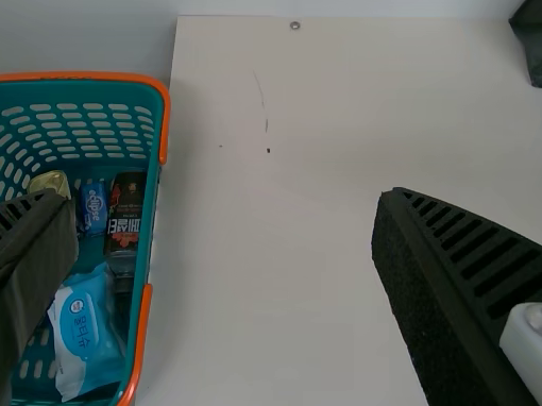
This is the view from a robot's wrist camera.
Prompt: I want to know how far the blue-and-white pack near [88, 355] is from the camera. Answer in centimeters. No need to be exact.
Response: About 47 centimeters.

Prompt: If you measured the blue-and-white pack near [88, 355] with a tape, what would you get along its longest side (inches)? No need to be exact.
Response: About 5 inches.

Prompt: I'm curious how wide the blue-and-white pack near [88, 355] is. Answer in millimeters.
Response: About 66 millimeters.

